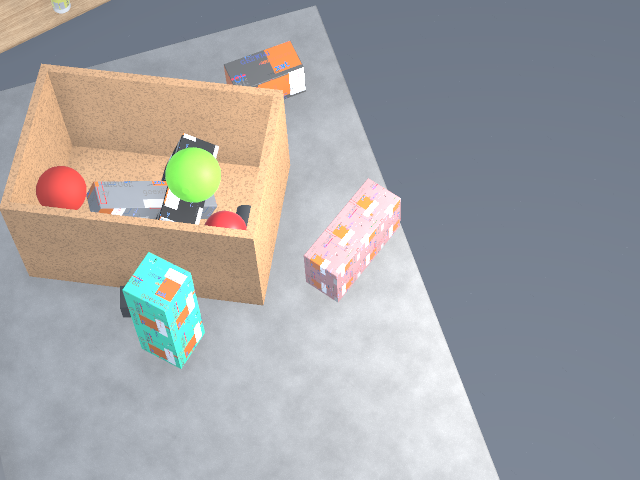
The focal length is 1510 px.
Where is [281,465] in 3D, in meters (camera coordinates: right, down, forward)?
(-0.057, 0.336, 2.252)

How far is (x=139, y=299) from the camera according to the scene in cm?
216.4

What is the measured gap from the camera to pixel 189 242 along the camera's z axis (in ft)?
7.303

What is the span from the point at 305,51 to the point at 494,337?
95.8cm

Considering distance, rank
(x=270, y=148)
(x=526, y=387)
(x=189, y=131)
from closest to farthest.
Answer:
(x=270, y=148), (x=189, y=131), (x=526, y=387)

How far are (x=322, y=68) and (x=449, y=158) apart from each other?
3.188 ft

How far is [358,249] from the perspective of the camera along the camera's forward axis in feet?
7.603

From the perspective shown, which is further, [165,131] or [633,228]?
[633,228]

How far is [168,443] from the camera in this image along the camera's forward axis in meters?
2.275

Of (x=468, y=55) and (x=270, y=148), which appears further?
(x=468, y=55)

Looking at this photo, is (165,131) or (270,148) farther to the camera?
(165,131)

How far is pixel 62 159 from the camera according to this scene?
248.0cm

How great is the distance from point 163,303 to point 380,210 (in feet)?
1.296

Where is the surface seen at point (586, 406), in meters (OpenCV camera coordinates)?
(0.565, 0.353, 3.206)

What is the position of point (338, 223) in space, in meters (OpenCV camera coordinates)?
(0.029, -0.026, 2.340)

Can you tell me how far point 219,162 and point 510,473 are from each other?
41.28 inches

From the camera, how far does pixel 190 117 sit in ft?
7.847

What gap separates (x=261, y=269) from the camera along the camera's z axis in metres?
2.306

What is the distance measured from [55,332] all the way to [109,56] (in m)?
1.440

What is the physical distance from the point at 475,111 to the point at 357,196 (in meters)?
1.267

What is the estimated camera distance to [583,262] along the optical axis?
336.9 cm

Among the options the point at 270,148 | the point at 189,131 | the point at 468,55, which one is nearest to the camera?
the point at 270,148

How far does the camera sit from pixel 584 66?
3617mm
